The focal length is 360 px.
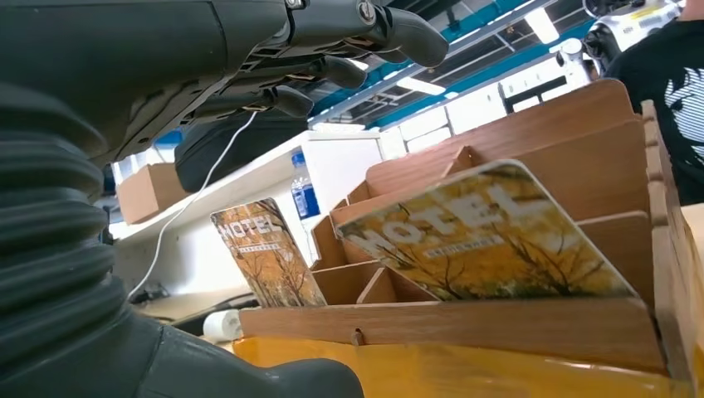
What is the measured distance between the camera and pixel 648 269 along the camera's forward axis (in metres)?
0.104
